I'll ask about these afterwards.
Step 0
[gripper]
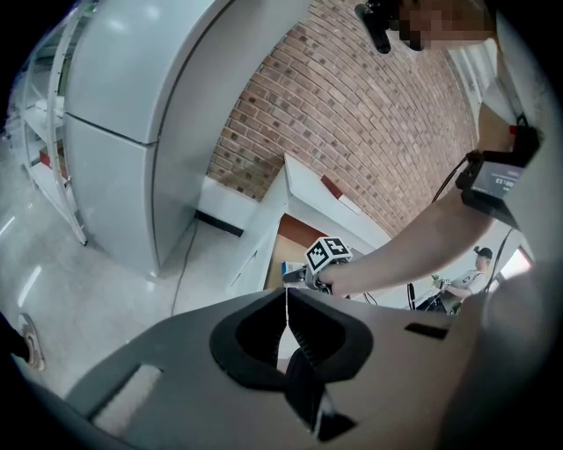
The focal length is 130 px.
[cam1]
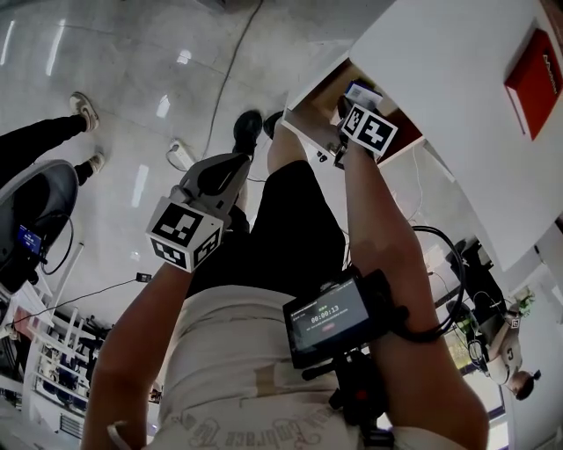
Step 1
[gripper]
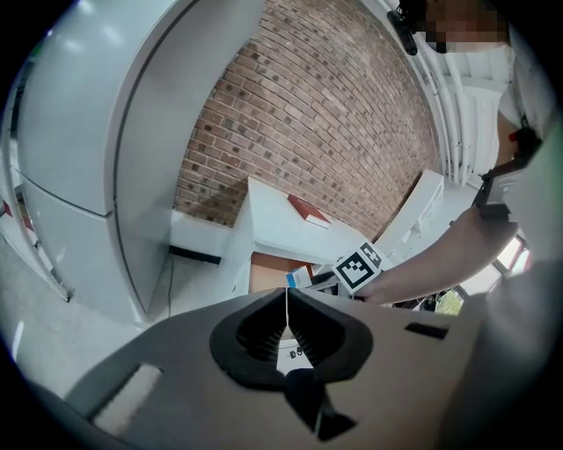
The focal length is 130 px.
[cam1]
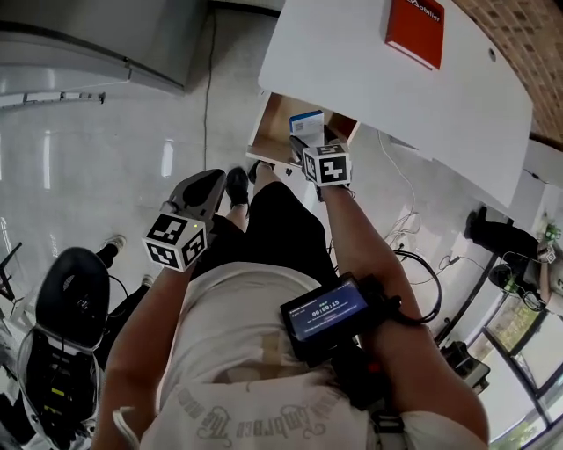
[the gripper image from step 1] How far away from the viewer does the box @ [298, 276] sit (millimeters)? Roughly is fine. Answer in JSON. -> {"result_mm": 314}
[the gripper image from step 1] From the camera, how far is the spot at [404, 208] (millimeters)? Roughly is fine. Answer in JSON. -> {"result_mm": 1345}
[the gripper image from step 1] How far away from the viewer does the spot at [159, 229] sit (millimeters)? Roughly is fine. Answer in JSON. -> {"result_mm": 549}
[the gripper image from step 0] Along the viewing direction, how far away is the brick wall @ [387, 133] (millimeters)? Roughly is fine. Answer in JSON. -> {"result_mm": 676}
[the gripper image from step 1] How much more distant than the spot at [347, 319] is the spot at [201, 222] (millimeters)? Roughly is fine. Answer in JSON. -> {"result_mm": 771}
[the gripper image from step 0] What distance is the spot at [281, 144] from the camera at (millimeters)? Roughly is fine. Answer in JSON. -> {"result_mm": 745}
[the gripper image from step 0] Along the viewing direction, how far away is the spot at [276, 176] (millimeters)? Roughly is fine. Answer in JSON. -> {"result_mm": 862}
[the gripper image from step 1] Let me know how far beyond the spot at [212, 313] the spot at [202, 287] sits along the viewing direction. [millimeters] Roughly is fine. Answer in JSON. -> {"result_mm": 724}
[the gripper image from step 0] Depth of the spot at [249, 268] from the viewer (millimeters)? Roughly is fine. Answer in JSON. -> {"result_mm": 460}
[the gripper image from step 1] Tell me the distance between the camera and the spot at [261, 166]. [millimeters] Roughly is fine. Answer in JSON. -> {"result_mm": 780}
